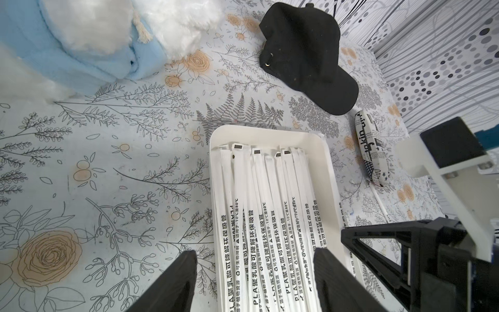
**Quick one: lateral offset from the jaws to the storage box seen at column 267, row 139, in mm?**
22 millimeters to the right.

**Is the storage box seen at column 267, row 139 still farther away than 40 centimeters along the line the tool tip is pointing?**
No.

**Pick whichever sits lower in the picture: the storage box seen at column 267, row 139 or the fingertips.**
The fingertips.

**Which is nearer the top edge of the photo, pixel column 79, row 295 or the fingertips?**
The fingertips.

